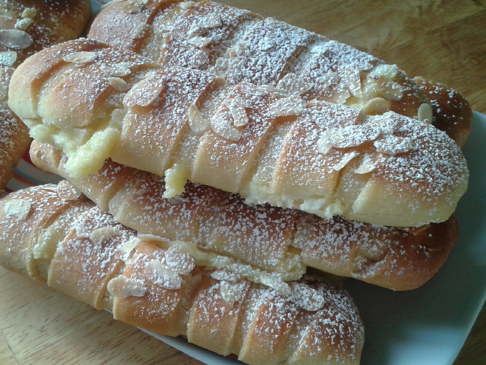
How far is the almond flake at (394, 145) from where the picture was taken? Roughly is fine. The almond flake at (394, 145) is at a depth of 19 cm.
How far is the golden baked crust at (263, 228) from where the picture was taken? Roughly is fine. The golden baked crust at (263, 228) is at a depth of 22 cm.
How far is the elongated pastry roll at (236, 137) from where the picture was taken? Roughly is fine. The elongated pastry roll at (236, 137) is at a depth of 20 cm.
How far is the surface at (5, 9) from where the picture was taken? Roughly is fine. The surface at (5, 9) is at a depth of 30 cm.
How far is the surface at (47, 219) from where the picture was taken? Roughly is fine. The surface at (47, 219) is at a depth of 23 cm.
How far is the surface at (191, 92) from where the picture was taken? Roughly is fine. The surface at (191, 92) is at a depth of 21 cm.
